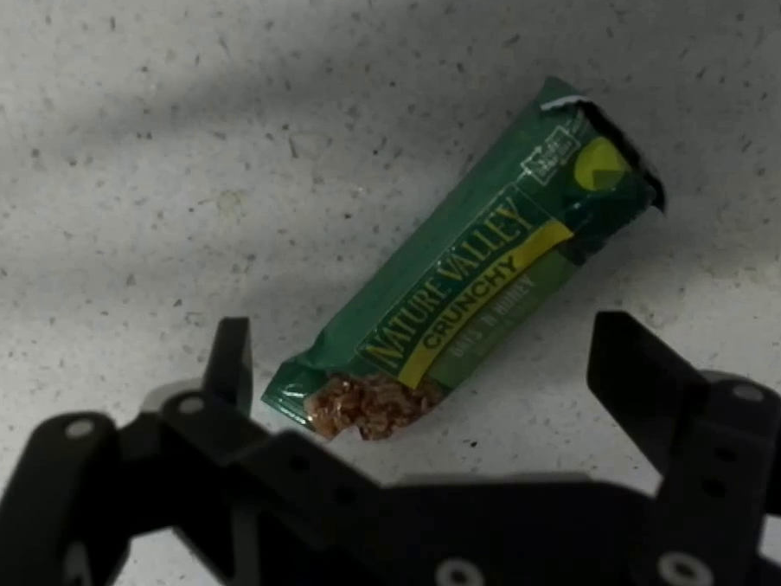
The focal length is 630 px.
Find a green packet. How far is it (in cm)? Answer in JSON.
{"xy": [562, 182], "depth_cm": 16.4}
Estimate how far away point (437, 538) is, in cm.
7.4
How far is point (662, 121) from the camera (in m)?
0.18
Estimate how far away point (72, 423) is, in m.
0.11
